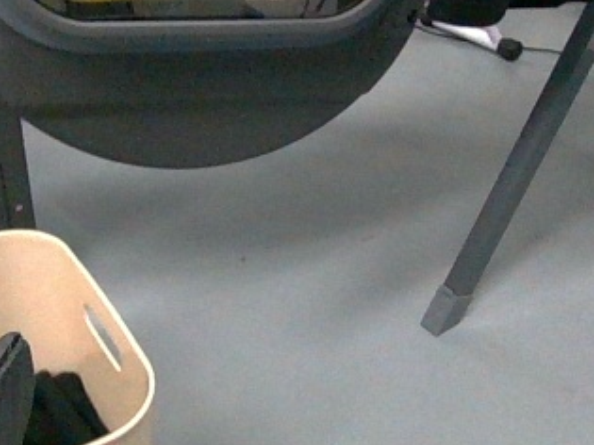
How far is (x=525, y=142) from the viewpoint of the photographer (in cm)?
85.1

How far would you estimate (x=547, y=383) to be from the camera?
2.853 ft

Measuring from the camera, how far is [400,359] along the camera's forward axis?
88.4cm

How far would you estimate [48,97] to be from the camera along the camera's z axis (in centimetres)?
69.7

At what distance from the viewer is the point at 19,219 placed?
2.795ft

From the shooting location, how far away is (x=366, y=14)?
739 mm

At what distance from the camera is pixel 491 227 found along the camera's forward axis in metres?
0.888

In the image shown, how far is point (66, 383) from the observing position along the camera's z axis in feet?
2.070

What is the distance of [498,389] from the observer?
2.810 ft

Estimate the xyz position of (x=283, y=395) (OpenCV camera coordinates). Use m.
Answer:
(-0.015, 0.187, 0.816)
